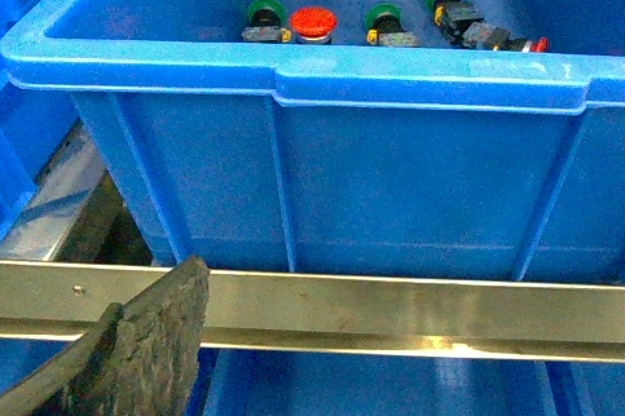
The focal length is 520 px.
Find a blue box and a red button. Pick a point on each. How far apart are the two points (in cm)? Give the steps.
Blue box: at (436, 159), depth ≈ 23.2 cm
Red button: at (315, 21), depth ≈ 50.5 cm
Difference across the image ≈ 16.0 cm
Depth difference = 50.5 - 23.2 = 27.3 cm
Distance = √(difference across the image² + depth difference²) = √(16.0² + 27.3²) = 31.6 cm
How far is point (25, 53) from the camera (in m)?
0.199
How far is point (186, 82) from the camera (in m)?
0.199
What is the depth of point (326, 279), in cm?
27.4
